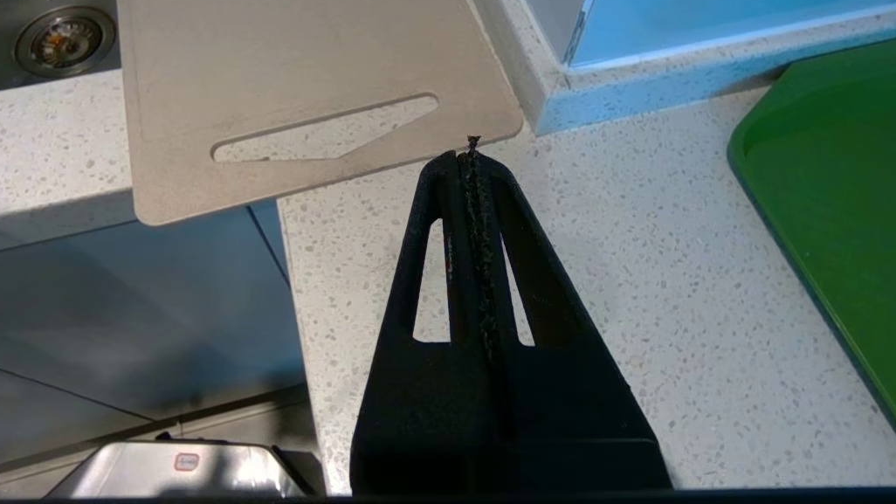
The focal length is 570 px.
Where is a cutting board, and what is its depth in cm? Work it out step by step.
Pixel: (286, 5)
Endpoints: (122, 51), (480, 20)
Size in pixels = √((480 - 122)² + (51 - 20)²) = 359 px
True size ≈ 26.9 cm
Distance = focal length · true size / size in pixels = 570 · 26.9 / 359 = 42.7 cm
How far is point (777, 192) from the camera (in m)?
0.378
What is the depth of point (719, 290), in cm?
34.0
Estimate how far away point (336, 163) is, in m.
0.373
